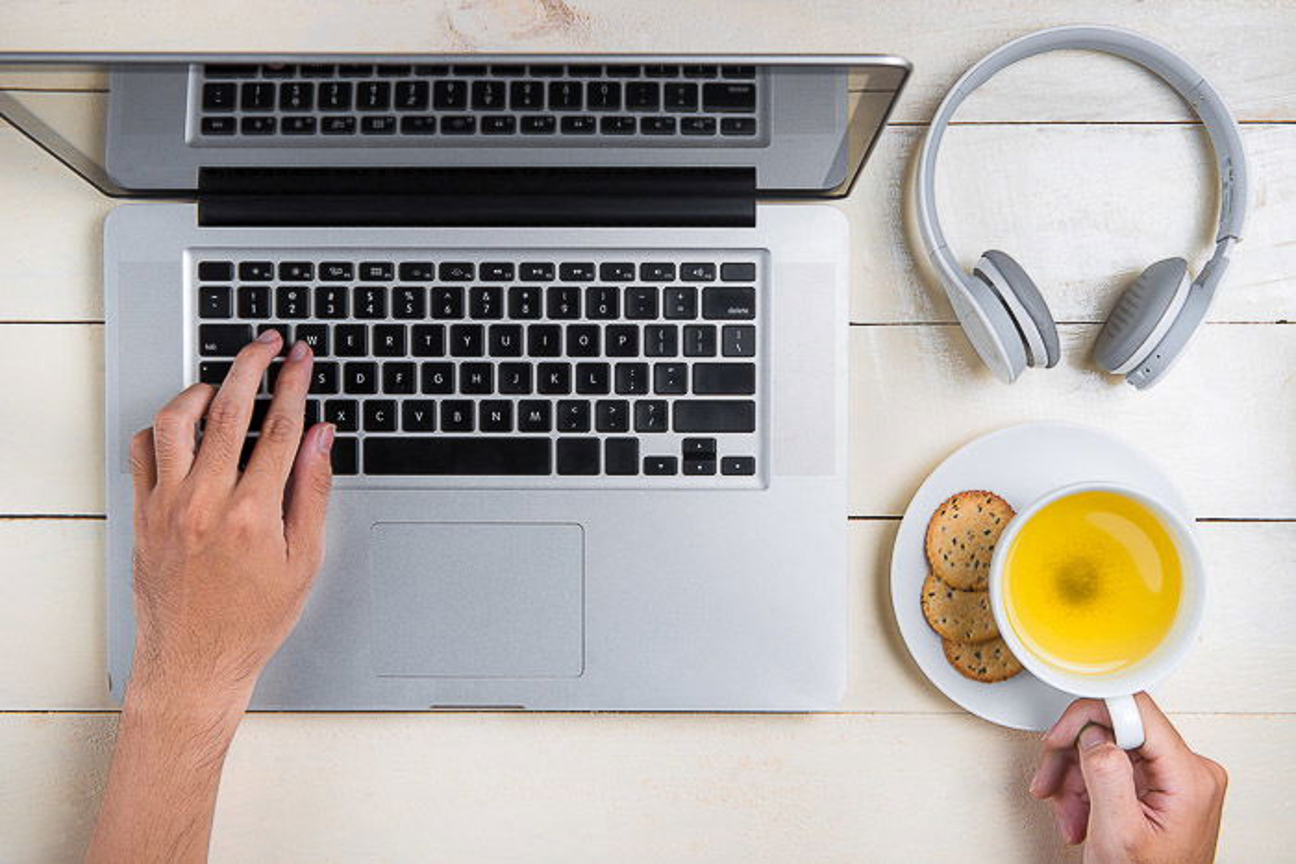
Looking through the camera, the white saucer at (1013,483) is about 69.3 centimeters away.
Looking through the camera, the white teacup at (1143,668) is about 65.9 centimeters away.
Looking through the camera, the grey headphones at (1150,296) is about 66.8 centimeters away.
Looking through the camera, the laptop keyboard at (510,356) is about 68.0 centimeters away.
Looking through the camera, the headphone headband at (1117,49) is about 69.3 centimeters away.
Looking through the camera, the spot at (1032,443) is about 69.2 centimeters away.
